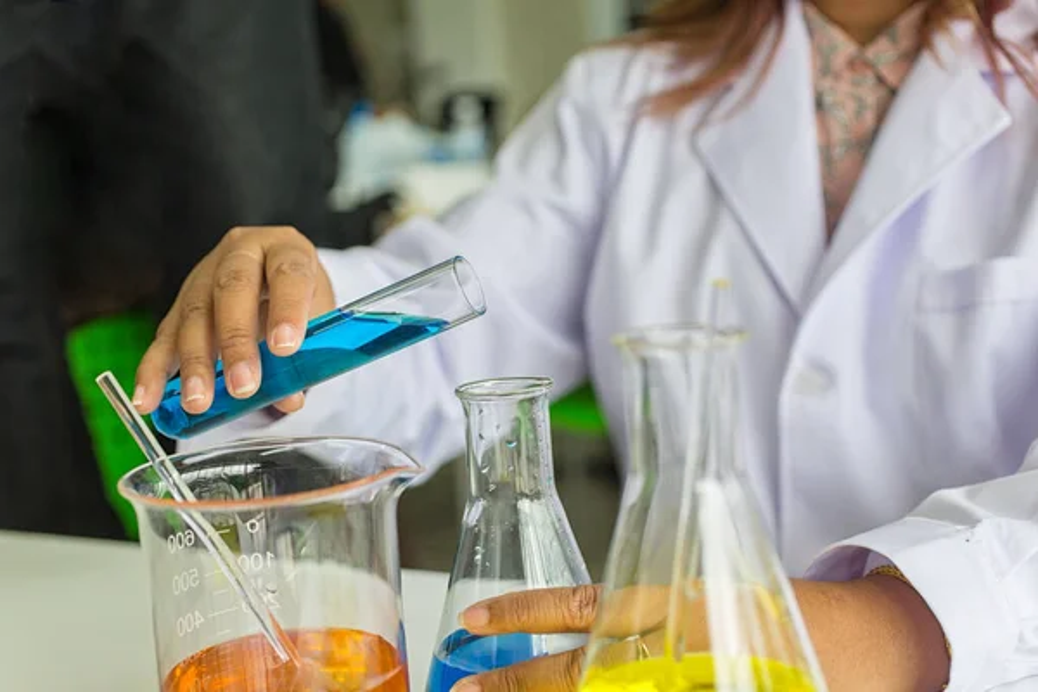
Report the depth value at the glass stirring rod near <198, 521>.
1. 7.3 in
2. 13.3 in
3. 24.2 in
3
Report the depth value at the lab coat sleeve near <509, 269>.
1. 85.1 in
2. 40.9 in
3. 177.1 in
2
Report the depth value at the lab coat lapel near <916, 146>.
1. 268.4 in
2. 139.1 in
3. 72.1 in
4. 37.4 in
4
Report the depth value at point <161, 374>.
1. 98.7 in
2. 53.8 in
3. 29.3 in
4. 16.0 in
3
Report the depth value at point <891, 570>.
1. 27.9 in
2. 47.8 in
1
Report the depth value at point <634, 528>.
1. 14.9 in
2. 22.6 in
2
